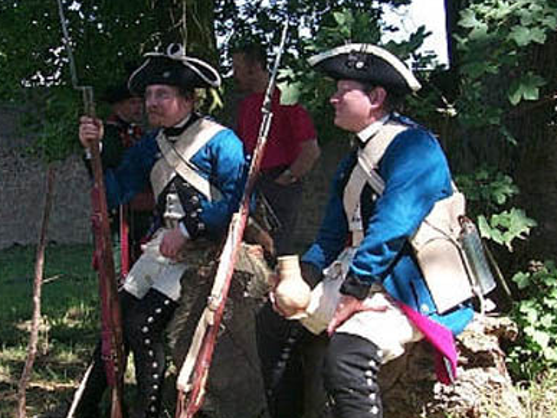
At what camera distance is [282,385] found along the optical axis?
4.29 m

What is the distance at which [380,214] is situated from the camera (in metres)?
3.75

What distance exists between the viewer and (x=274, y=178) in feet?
19.7

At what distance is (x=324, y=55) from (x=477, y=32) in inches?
33.1

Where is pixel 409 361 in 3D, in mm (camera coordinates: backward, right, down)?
(-4305, 598, 696)

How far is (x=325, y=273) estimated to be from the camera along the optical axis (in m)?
4.13

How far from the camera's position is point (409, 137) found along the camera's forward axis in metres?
3.86

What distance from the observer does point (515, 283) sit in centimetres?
498

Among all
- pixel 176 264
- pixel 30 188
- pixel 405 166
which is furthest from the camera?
pixel 30 188

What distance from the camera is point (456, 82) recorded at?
591 centimetres

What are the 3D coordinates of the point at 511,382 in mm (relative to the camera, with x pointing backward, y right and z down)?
(-4641, 1141, 851)

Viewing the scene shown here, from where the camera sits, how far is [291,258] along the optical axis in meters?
3.88

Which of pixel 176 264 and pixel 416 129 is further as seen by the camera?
pixel 176 264

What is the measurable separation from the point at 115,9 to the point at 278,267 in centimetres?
422

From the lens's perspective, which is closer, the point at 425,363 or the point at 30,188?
the point at 425,363

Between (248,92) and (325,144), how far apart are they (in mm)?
7321

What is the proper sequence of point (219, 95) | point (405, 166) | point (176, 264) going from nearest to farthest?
point (405, 166) → point (176, 264) → point (219, 95)

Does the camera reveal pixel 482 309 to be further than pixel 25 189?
No

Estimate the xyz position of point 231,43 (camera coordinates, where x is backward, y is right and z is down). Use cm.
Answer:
(-1161, -59, -204)

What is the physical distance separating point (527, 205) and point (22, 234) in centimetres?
1398

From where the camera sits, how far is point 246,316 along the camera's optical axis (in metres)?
4.86

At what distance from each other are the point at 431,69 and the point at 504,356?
2.09 meters

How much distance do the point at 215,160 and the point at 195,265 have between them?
0.55 m
